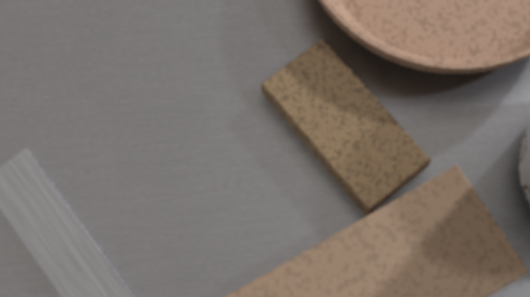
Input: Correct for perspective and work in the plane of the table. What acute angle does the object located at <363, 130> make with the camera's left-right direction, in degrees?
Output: 52 degrees
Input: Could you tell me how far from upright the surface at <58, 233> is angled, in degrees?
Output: 90 degrees
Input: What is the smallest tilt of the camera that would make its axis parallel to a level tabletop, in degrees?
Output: 74 degrees
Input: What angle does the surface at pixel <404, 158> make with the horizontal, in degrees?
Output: 0 degrees
